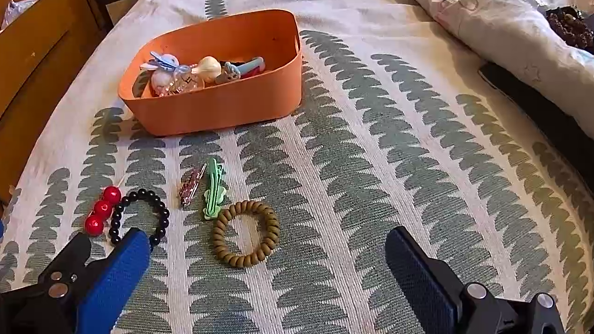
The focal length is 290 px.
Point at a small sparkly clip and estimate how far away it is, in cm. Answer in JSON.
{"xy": [188, 189], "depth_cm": 25.7}
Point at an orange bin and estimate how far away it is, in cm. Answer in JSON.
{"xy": [268, 33], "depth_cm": 35.7}
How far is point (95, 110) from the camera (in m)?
0.36
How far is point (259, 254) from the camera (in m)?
0.21
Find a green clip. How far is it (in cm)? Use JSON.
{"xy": [214, 195], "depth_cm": 25.2}
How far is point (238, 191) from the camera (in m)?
0.26
